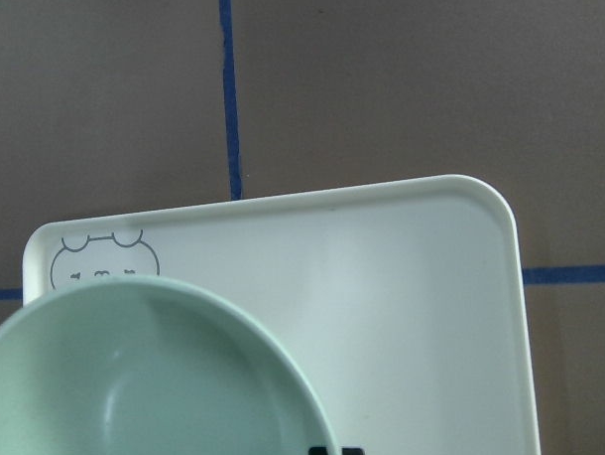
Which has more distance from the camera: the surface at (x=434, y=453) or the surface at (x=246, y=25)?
The surface at (x=246, y=25).
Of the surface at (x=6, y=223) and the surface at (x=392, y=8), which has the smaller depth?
The surface at (x=392, y=8).
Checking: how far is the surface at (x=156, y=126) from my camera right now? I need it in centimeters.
36.1 cm.
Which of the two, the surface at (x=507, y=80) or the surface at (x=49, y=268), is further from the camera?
The surface at (x=49, y=268).
